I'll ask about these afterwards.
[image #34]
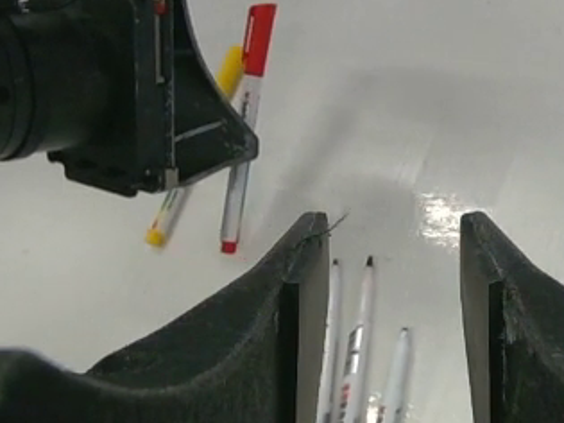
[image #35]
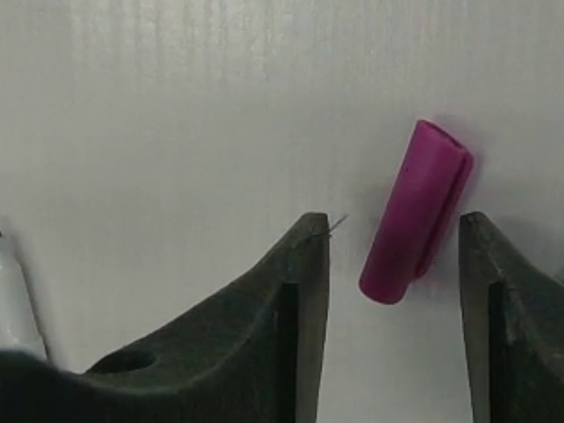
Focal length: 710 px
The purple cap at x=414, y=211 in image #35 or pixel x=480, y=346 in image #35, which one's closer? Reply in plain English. Of pixel x=480, y=346 in image #35 and the purple cap at x=414, y=211 in image #35, the one in front from the camera's view is pixel x=480, y=346 in image #35.
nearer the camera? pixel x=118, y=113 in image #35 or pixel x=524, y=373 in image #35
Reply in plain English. Of pixel x=118, y=113 in image #35 and pixel x=524, y=373 in image #35, the one in front from the camera's view is pixel x=524, y=373 in image #35.
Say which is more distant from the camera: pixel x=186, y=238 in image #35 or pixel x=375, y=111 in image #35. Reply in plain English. Given pixel x=186, y=238 in image #35 and pixel x=375, y=111 in image #35, the farther one from the lens is pixel x=186, y=238 in image #35.
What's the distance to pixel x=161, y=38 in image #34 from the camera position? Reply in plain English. The distance between the lens and pixel x=161, y=38 in image #34 is 30.0 cm.
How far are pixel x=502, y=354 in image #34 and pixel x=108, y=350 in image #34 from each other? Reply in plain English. The distance separating pixel x=502, y=354 in image #34 and pixel x=108, y=350 in image #34 is roughly 37.3 cm.
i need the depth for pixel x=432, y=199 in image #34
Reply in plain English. From the lens, pixel x=432, y=199 in image #34 is about 37.5 cm away.
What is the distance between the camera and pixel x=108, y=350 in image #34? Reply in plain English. The distance from the camera to pixel x=108, y=350 in image #34 comes out to 42.7 cm.
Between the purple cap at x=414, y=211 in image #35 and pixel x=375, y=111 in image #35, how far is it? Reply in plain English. The purple cap at x=414, y=211 in image #35 lies at a distance from pixel x=375, y=111 in image #35 of about 2.4 cm.
